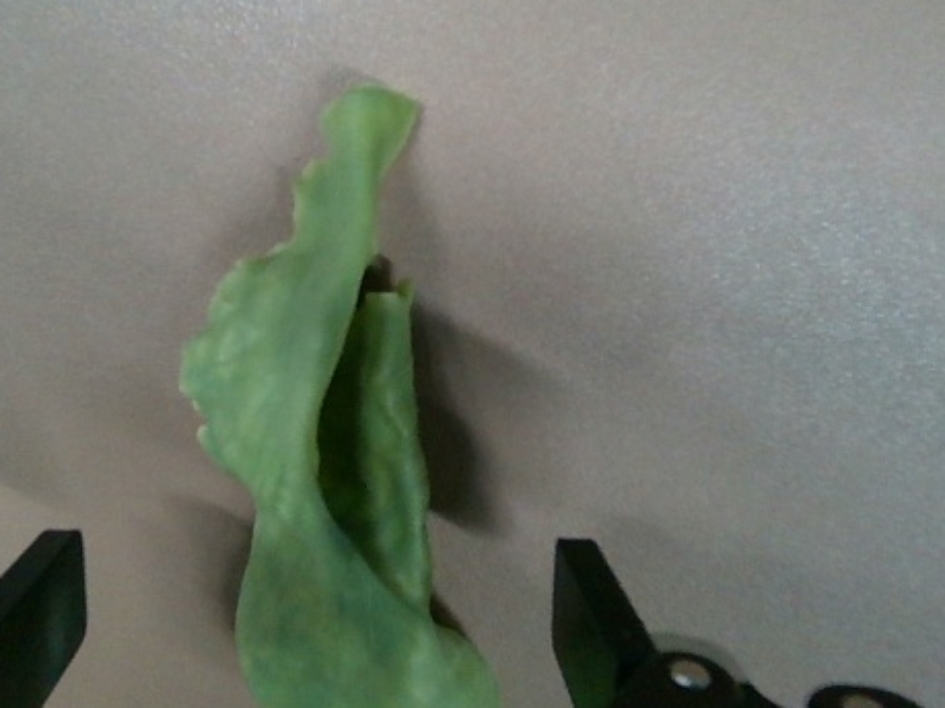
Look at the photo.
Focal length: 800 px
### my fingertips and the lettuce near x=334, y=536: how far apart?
approx 4 cm

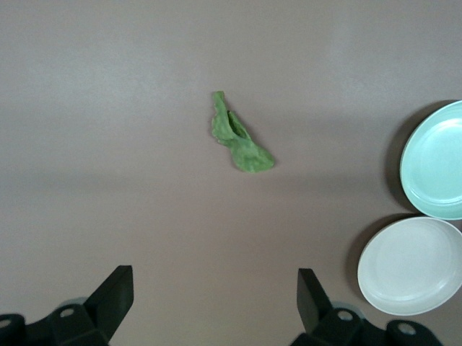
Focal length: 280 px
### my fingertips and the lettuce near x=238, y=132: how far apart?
approx 30 cm

